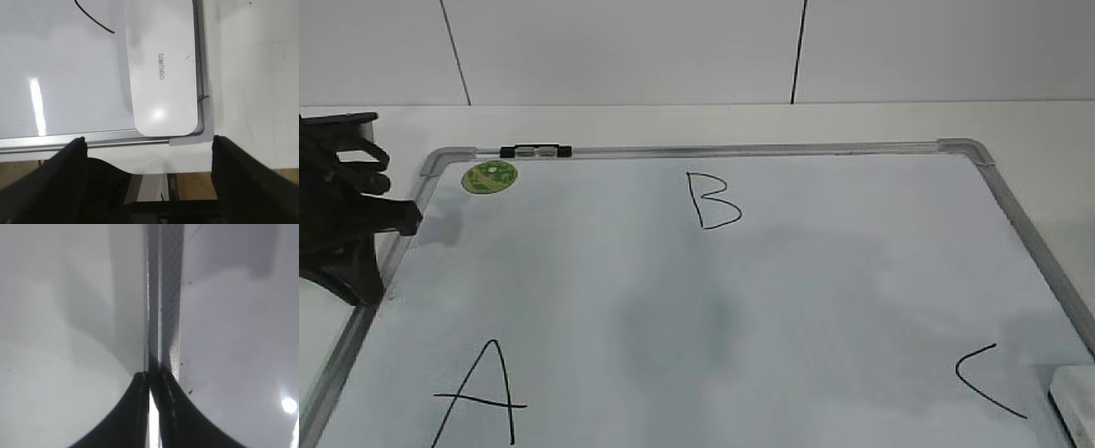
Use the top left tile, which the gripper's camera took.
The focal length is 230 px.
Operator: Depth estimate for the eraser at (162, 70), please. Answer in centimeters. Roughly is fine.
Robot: Looks like 21 cm.
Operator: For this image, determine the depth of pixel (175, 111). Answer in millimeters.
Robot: It's about 216 mm away.
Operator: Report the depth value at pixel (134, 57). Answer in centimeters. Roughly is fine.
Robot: It's roughly 21 cm from the lens.
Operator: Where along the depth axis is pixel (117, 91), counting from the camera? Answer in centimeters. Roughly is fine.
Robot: Somewhere near 25 cm.
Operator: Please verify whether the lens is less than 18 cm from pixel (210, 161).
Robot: Nope
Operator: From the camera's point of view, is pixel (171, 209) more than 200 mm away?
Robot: Yep
